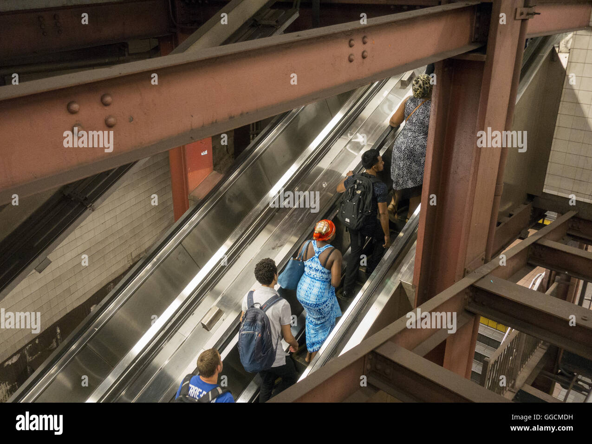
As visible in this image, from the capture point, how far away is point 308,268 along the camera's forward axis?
15.3 ft

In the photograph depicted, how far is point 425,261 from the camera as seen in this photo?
14.5 feet

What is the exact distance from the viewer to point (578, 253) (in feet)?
15.1

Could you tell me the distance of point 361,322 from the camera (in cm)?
471

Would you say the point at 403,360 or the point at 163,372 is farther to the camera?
the point at 163,372

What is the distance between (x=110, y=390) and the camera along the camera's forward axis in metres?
4.71

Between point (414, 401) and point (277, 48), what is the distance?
2.21 meters

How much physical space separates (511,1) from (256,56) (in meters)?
2.38

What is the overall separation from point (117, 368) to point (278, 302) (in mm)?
1801

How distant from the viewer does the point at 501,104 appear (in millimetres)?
3990

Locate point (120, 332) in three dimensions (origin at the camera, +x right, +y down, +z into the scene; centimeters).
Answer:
(-178, 112, 509)

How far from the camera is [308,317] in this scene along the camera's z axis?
4.85 m

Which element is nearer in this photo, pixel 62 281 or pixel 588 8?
pixel 588 8

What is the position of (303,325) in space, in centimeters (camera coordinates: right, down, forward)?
(8, 110, 535)

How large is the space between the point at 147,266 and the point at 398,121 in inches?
128

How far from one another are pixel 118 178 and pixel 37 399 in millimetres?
2199

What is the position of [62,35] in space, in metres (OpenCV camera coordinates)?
(-2.39, -1.91, 5.14)

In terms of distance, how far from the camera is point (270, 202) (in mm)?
5968

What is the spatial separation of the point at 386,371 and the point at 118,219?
6.37 metres

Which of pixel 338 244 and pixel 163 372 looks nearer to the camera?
pixel 163 372

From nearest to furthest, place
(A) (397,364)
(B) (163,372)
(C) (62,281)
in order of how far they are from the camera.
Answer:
(A) (397,364), (B) (163,372), (C) (62,281)

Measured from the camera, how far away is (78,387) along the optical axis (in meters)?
4.86

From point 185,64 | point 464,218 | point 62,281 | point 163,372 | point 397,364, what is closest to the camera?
point 185,64
